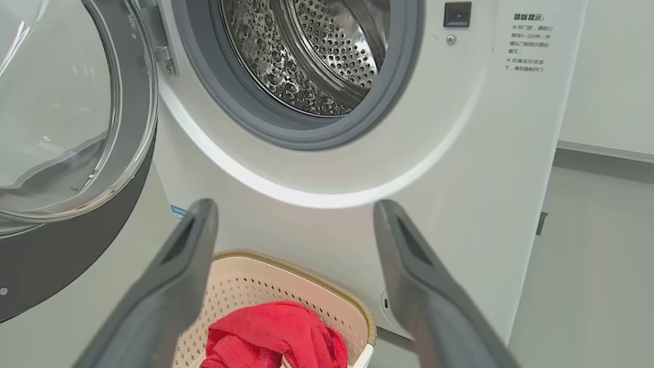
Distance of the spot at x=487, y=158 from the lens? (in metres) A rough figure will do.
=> About 0.39 m from the camera.
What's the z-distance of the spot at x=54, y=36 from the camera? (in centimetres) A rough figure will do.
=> Around 34 cm.
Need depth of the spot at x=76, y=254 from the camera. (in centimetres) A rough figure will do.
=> It's 40 cm away.
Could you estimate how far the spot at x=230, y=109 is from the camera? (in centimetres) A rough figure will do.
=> It's about 53 cm away.
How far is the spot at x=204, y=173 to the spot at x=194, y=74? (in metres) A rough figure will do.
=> Around 0.16 m, point to point.
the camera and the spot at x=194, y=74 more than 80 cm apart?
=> No.
